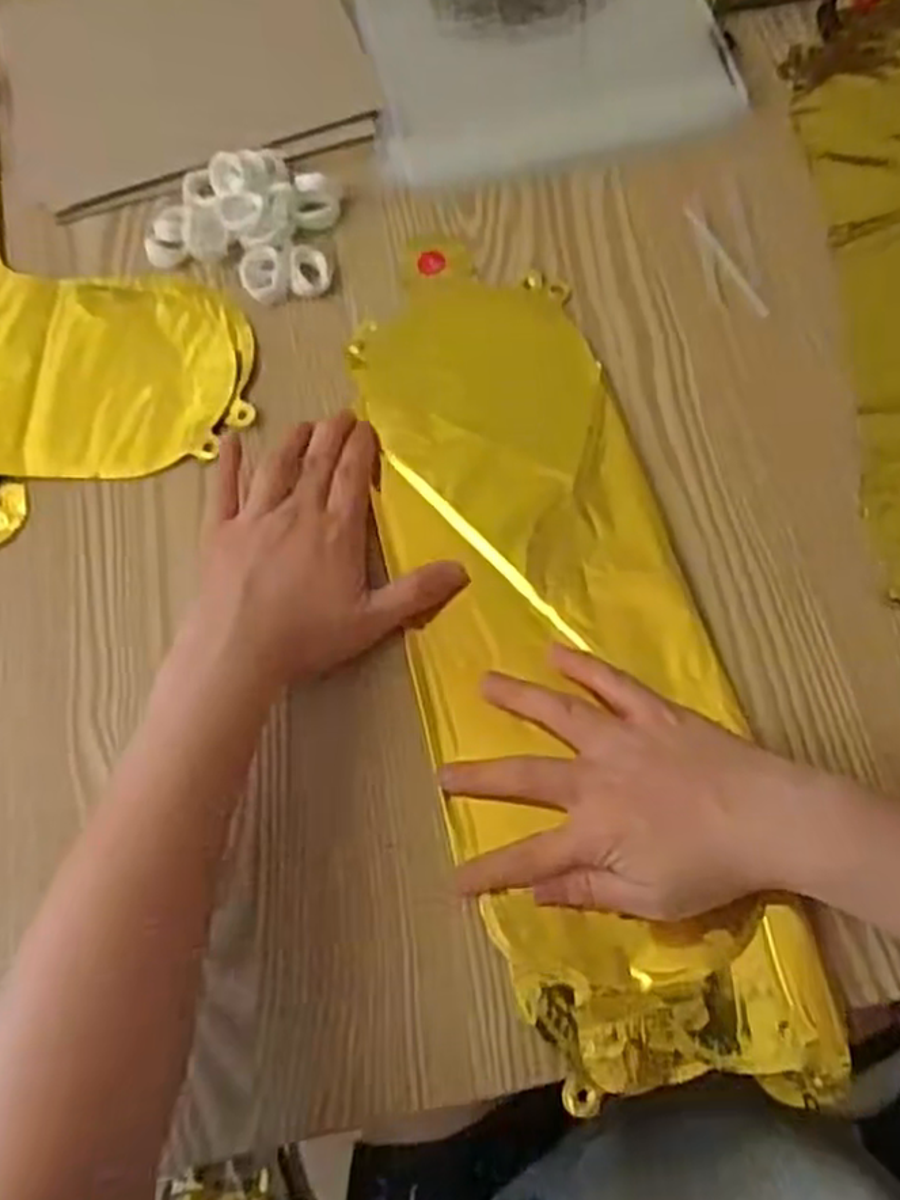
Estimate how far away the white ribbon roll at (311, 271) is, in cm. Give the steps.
Opposite edges: (310, 245), (310, 299)
Physical span ~ 2.9 cm
Span in pixels = 299 - 245 = 54 px
Focal length ~ 910 px
Distance from the camera = focal length * physical span / span in pixels = 910 * 2.9 / 54 = 48.9 cm
